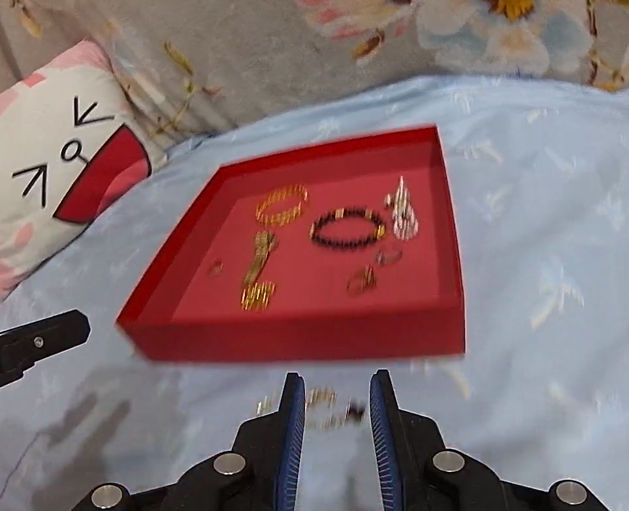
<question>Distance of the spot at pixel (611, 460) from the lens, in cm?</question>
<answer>14.2 cm</answer>
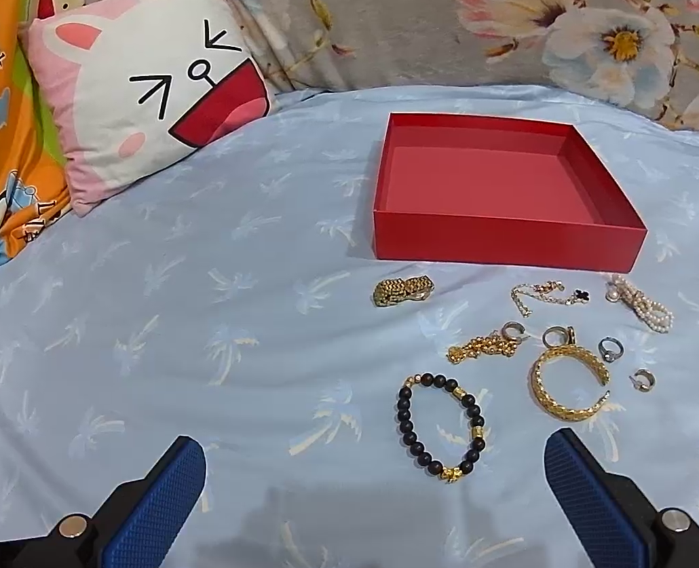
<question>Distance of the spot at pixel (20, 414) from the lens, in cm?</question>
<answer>25.9 cm</answer>
